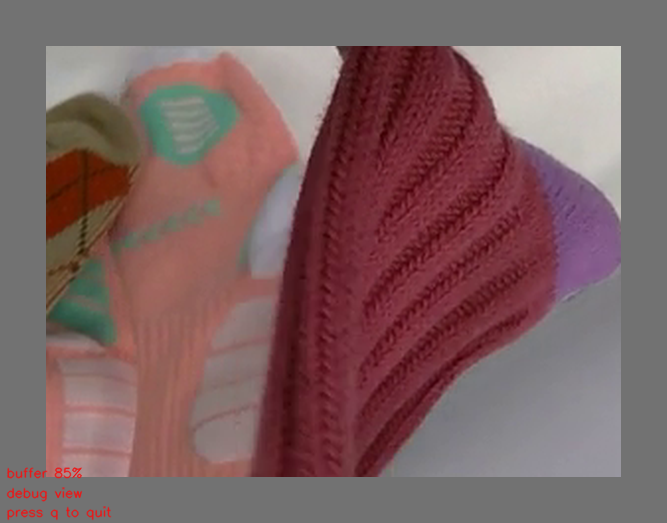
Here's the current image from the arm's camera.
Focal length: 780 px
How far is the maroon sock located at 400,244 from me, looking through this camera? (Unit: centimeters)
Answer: about 8.9 centimeters
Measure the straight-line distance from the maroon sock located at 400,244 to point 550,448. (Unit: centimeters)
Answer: about 60.2 centimeters
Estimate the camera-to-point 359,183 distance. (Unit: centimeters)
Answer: about 8.1 centimeters
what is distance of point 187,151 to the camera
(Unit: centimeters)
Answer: about 31.5 centimeters
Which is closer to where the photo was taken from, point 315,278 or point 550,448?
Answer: point 315,278
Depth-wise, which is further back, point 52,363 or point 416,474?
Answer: point 416,474
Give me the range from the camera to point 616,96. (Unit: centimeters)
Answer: about 46.1 centimeters
